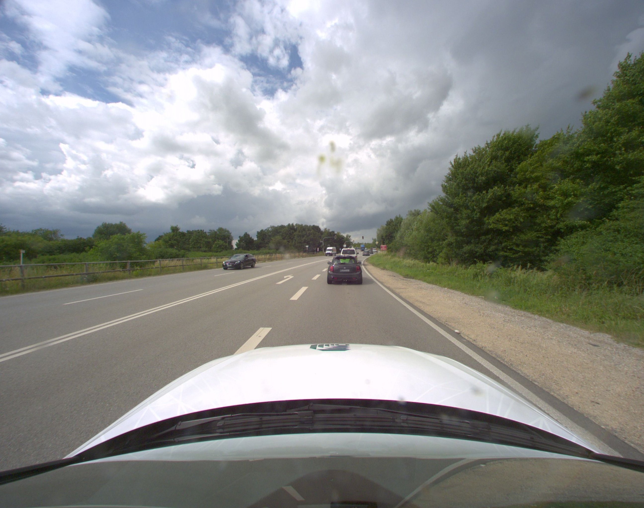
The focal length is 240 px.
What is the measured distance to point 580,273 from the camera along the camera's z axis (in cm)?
795

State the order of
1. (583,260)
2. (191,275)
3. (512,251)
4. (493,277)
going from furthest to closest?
(191,275) → (512,251) → (493,277) → (583,260)

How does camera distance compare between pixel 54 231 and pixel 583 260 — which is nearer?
pixel 583 260

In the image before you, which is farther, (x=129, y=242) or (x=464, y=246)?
(x=129, y=242)

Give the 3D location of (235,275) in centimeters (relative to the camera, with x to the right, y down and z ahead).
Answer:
(-639, 158, 1689)

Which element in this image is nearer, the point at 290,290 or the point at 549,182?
the point at 290,290

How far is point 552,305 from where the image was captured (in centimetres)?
692

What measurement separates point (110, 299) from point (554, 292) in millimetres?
15177

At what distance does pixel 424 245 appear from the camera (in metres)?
26.3

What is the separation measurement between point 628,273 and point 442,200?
11.7 metres

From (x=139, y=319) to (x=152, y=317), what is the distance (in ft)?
0.84

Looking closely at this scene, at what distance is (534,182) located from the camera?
1420 centimetres

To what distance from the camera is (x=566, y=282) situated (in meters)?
7.81

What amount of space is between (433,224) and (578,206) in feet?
46.4

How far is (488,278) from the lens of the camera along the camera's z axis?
1099 cm

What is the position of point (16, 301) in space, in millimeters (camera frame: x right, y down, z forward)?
(-10717, 1649, 8324)

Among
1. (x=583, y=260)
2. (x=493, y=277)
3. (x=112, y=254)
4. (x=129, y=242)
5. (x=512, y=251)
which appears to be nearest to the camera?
(x=583, y=260)

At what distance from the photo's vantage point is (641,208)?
924 cm

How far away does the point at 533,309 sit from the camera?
23.4ft

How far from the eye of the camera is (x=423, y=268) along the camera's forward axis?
1857cm

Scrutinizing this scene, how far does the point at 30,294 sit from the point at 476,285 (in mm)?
18686

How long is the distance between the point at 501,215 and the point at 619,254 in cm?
694

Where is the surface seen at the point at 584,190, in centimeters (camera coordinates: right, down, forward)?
(1257, -299, 1172)
